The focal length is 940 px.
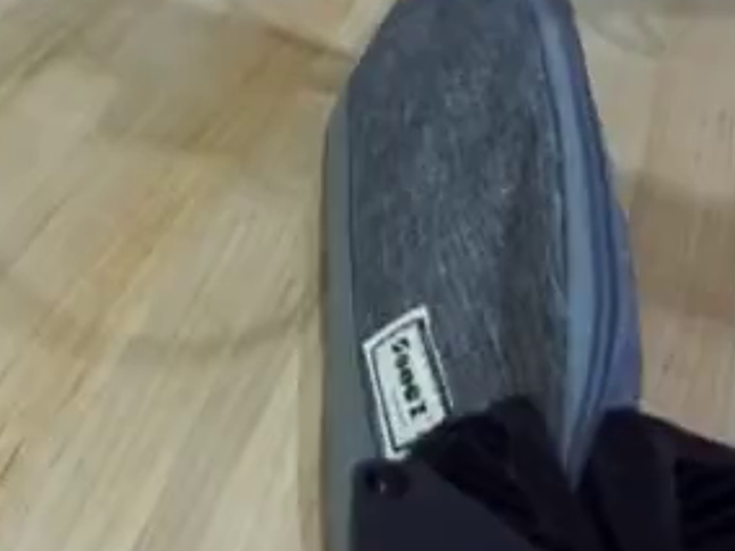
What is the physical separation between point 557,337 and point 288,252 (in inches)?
5.28

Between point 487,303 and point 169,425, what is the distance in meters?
0.10

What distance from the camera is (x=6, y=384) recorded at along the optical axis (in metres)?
0.26

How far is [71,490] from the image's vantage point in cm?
24.2

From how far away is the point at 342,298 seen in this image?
0.869 feet

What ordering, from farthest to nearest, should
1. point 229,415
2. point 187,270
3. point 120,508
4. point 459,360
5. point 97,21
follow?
point 97,21
point 187,270
point 229,415
point 120,508
point 459,360

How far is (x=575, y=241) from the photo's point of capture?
21.1cm

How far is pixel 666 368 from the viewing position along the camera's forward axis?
31.5 cm

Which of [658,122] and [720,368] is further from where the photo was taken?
[658,122]

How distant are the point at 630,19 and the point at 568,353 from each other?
12.38 inches

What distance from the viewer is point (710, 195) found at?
0.39 m

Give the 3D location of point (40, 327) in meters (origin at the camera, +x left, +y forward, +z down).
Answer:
(0.097, 0.276, 0.015)

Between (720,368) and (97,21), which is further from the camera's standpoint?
(97,21)

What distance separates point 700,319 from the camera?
0.34 metres

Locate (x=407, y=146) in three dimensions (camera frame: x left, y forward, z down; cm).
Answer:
(-1.1, 26.6, -3.6)

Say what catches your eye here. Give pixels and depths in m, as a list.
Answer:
- pouch (469, 216): 0.234 m

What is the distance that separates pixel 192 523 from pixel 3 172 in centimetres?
14.6

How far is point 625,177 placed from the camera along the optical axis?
15.08 inches
